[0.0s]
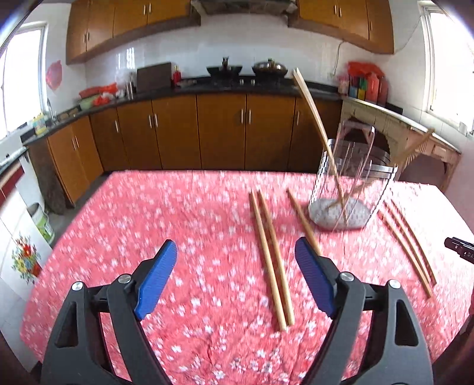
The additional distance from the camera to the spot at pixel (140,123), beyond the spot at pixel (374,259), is 108 centimetres.
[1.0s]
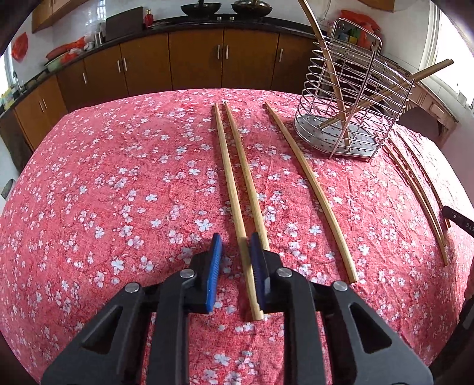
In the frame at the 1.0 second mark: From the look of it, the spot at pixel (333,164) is 19 centimetres from the camera.
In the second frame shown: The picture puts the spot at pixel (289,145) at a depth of 20 centimetres.
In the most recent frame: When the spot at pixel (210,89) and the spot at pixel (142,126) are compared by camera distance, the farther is the spot at pixel (210,89).
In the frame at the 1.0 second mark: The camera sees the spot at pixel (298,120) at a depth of 21 centimetres.
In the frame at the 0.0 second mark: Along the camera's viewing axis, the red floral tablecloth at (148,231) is 27 centimetres out.
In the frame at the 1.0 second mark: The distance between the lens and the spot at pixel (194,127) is 21 centimetres.
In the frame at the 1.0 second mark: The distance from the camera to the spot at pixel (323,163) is 19 centimetres.
